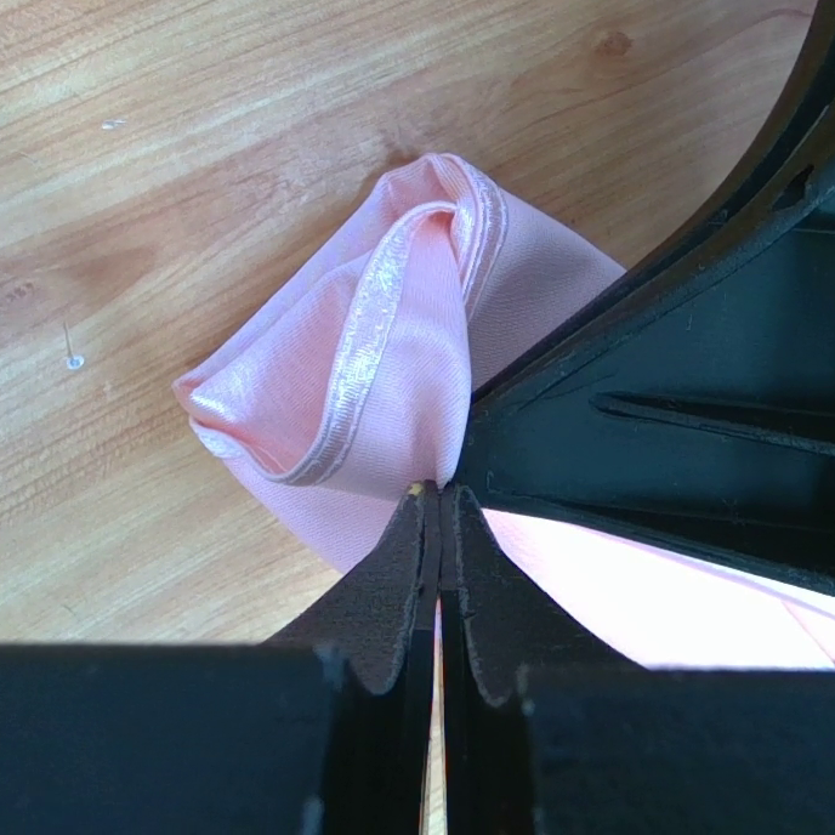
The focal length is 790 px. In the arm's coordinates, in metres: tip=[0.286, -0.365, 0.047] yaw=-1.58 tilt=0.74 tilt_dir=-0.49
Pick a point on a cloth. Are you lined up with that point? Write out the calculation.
Cloth: at (359, 353)
Where the gripper would land if lowered straight down: (380, 453)
Error right in the picture: about -0.016 m
Error up in the picture: about 0.030 m
Picture right, in the arm's axes = (cos(yaw), sin(yaw)) = (cos(-1.58), sin(-1.58)) = (-0.009, -1.000)
Picture up, in the arm's axes = (-sin(yaw), cos(yaw)) = (1.000, -0.009)
Move = error right * picture right + error up * picture up = -0.016 * (-0.009, -1.000) + 0.030 * (1.000, -0.009) = (0.030, 0.016) m
Target = tip + move = (0.286, -0.365) + (0.030, 0.016) = (0.316, -0.349) m
Distance to move = sqrt(0.030^2 + 0.016^2) = 0.034 m
Lined up (within 0.02 m)? 0.034 >= 0.02, so no
